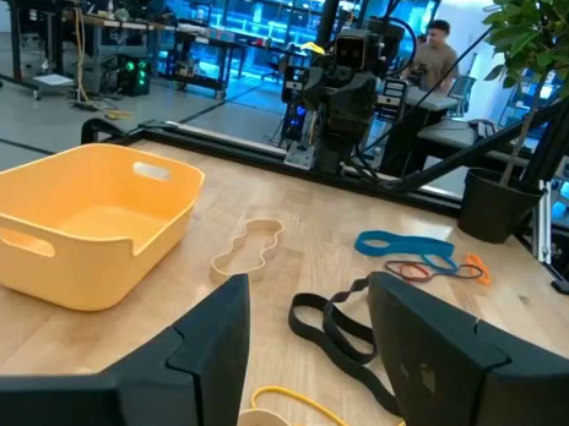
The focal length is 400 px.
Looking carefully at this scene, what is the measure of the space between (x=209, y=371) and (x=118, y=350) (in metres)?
0.261

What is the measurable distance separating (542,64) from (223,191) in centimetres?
48.7

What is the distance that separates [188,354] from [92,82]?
4.688 metres

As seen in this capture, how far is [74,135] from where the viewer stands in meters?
3.114

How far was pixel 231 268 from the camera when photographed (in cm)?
42.1

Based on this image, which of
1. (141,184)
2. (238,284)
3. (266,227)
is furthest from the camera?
(266,227)

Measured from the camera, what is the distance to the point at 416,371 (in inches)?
3.15

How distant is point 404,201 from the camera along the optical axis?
2.423 ft

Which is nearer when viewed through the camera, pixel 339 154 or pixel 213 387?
pixel 213 387

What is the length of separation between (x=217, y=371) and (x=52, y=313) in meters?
0.295

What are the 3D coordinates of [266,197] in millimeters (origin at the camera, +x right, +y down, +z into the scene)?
(-29, -24, 621)

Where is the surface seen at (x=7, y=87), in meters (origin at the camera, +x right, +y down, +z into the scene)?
(-2.804, -1.274, 3.898)

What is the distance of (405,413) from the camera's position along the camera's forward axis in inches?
3.36

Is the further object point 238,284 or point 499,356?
point 238,284

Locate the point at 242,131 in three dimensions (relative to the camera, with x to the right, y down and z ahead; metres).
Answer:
(-0.404, -0.769, 3.752)

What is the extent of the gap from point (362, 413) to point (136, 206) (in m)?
0.333

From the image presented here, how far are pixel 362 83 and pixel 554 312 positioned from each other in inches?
14.71

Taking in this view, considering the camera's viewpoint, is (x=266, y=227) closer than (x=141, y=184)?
No

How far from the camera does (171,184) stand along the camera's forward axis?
17.84 inches

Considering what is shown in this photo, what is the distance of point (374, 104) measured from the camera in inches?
21.48

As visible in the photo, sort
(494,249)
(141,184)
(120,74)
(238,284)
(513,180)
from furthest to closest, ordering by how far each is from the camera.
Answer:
(120,74) → (513,180) → (494,249) → (141,184) → (238,284)

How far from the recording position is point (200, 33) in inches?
167.32

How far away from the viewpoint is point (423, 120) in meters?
1.164
